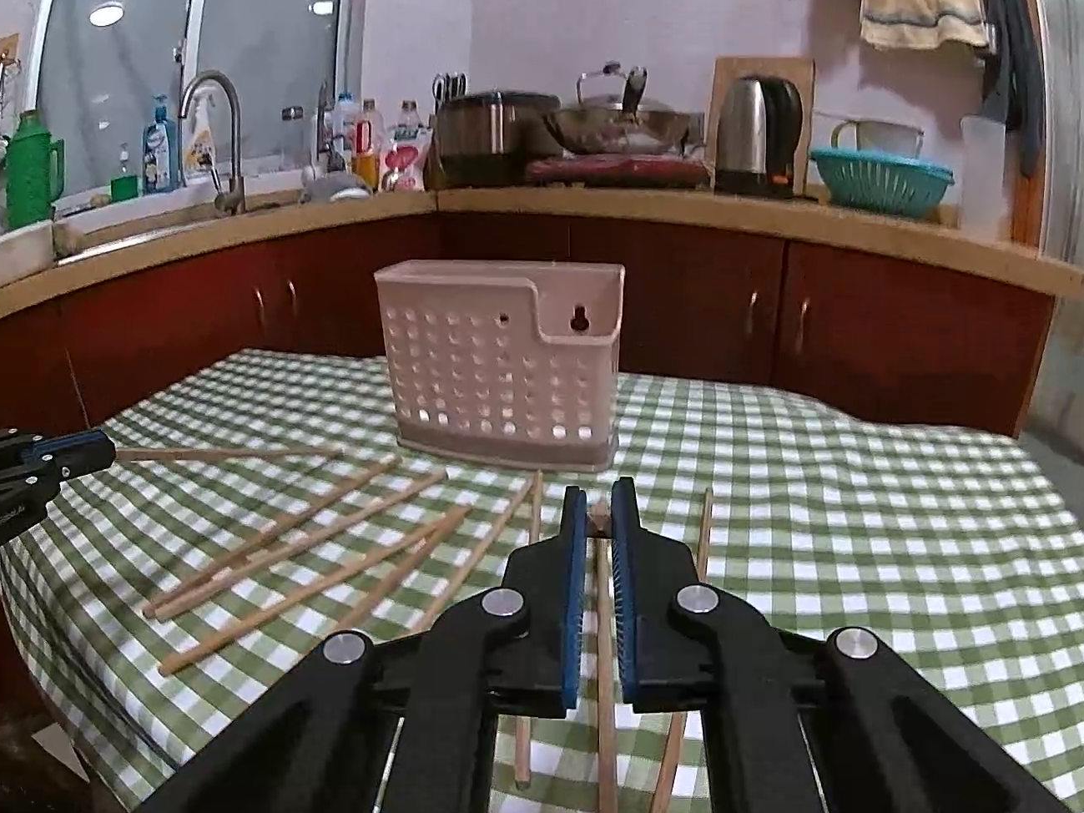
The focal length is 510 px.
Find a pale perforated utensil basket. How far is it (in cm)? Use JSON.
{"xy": [501, 356], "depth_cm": 35.7}
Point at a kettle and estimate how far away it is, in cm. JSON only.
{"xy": [760, 118], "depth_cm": 76.9}
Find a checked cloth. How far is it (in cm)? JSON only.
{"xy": [932, 537], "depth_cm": 29.3}
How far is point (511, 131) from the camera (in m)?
1.053
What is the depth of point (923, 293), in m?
0.531
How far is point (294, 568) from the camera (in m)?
0.263
